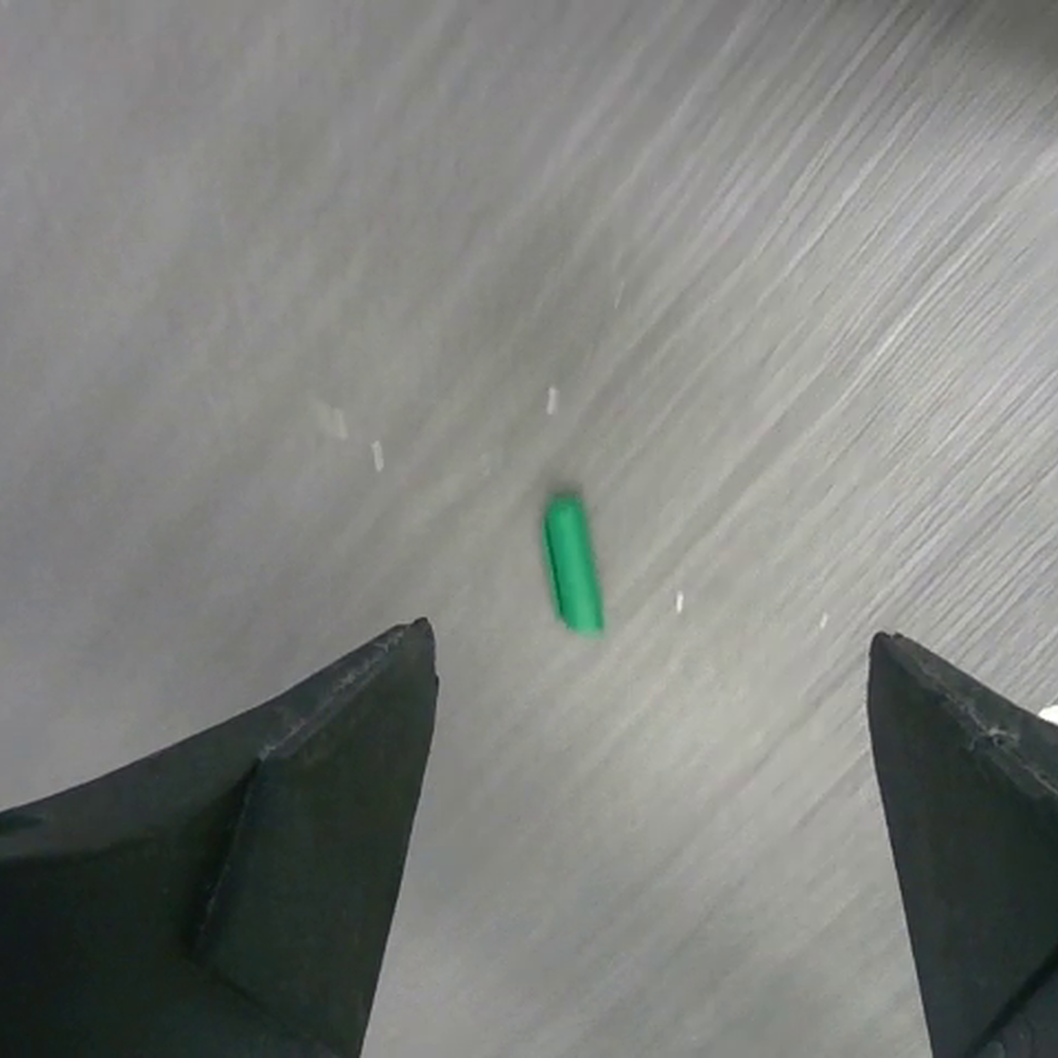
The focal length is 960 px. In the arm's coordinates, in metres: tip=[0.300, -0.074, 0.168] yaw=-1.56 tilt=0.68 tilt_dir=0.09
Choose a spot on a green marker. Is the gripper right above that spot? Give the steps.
Green marker: at (565, 523)
Where the gripper would land: (685, 498)
Gap right in the picture ≈ -0.036 m
Gap up in the picture ≈ -0.008 m
Picture right, in the arm's axes = (cos(yaw), sin(yaw)) = (cos(-1.56), sin(-1.56)) = (0.011, -1.000)
Picture up, in the arm's axes = (-sin(yaw), cos(yaw)) = (1.000, 0.011)
Move = gap right × picture right + gap up × picture up = -0.036 × (0.011, -1.000) + (-0.008) × (1.000, 0.011) = (-0.008, 0.036) m
Goal = tip + move = (0.300, -0.074) + (-0.008, 0.036) = (0.292, -0.038) m
Length of the move = √((-0.008)² + 0.036²) = 0.037 m
Lined up (within 0.02 m)? 0.037 ≥ 0.02, so no
